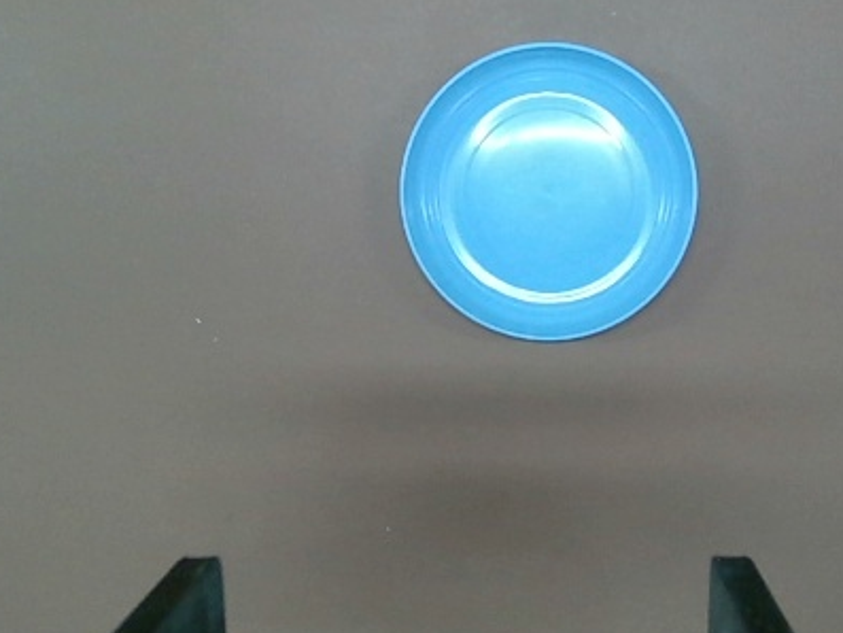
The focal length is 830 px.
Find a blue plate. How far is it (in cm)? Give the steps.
Position in the image: (548, 175)
Edges: (400, 191), (697, 191)
Size in pixels = 697 − 400 = 297 px
Real size ≈ 19.8 cm
Distance = focal length × real size ÷ size in pixels = 830 × 19.8 ÷ 297 = 55.3 cm
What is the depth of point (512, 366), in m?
0.583
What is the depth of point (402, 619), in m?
0.600
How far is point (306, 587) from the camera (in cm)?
60.0
